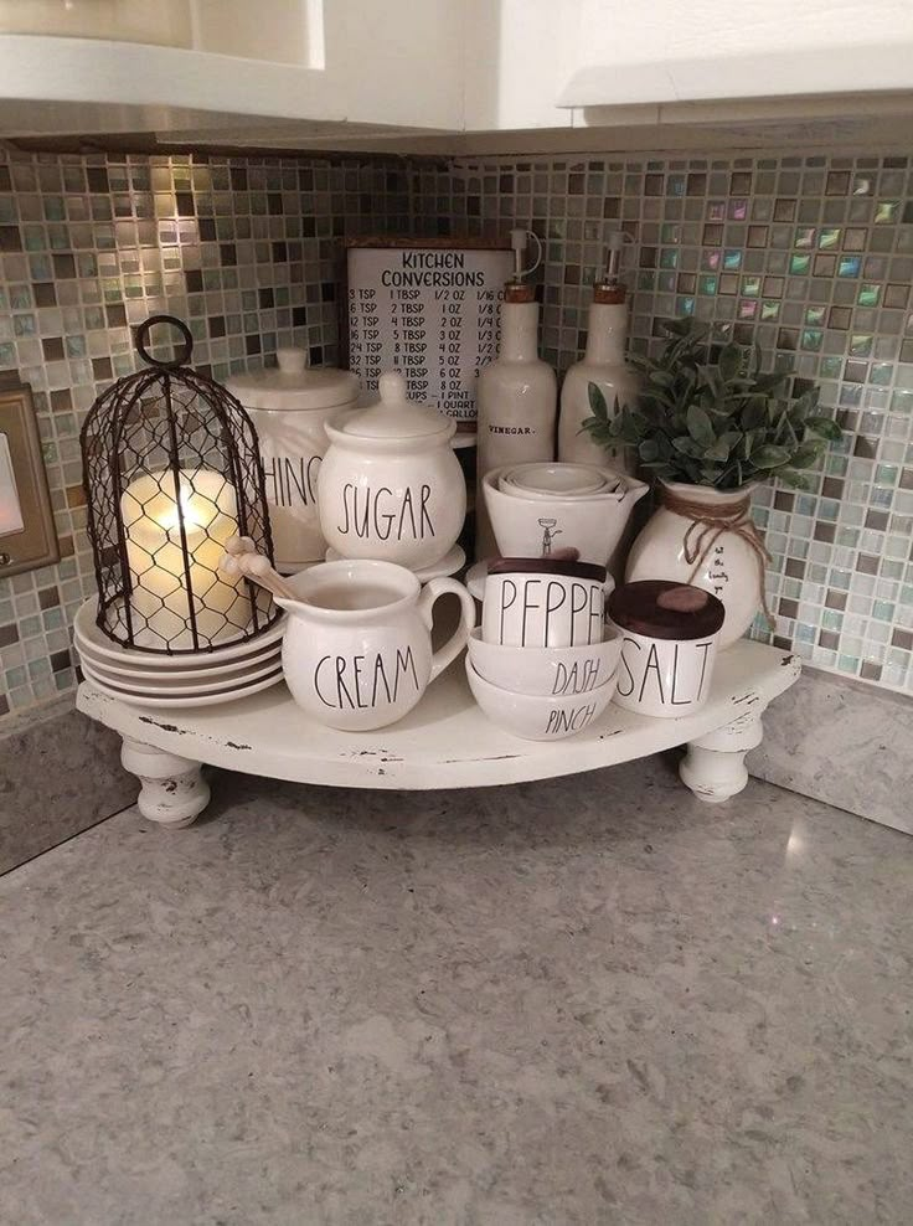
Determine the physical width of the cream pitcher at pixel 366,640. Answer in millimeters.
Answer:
141
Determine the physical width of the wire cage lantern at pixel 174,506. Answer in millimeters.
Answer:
130
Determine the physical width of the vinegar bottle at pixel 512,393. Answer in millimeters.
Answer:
63
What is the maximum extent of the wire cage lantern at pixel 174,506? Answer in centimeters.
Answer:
24.7
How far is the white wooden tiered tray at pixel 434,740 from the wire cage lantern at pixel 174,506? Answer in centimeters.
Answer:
25.4
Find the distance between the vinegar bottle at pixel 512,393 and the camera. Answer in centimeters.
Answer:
123.6
